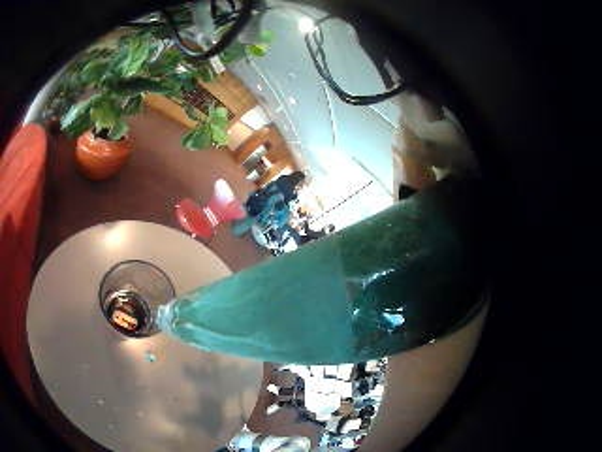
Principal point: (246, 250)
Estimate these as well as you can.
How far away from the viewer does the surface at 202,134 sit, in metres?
1.169 m.
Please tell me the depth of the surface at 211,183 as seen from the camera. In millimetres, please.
2897 mm.
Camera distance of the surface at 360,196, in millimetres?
2850 mm.
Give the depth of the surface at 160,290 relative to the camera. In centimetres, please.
22.3 cm.
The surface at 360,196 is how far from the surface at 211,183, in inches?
147.6 in.
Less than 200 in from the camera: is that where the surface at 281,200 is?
Yep.
